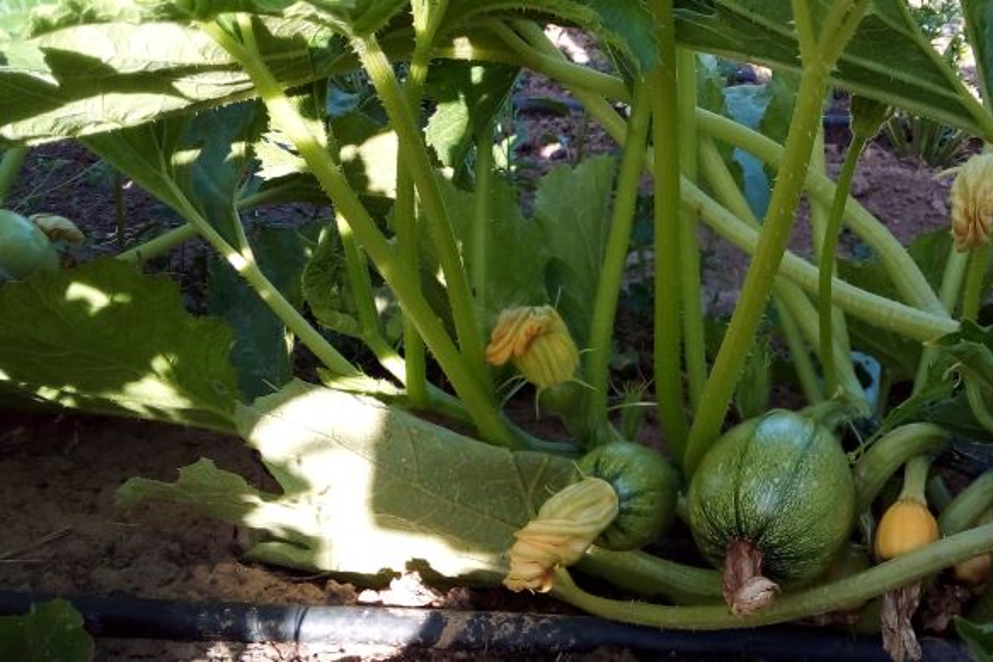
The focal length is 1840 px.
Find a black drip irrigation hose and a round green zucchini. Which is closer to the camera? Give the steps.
Black drip irrigation hose: at (843, 118), depth: about 195.4 cm
Round green zucchini: at (634, 492), depth: about 99.7 cm
Depths: 99.7 < 195.4
Closer: round green zucchini
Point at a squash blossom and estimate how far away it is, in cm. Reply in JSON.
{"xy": [980, 198], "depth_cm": 97.8}
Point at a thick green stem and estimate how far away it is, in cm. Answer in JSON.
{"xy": [881, 570], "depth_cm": 95.6}
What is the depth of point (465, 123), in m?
1.133
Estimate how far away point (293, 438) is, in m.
1.002
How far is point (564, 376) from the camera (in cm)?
105.3
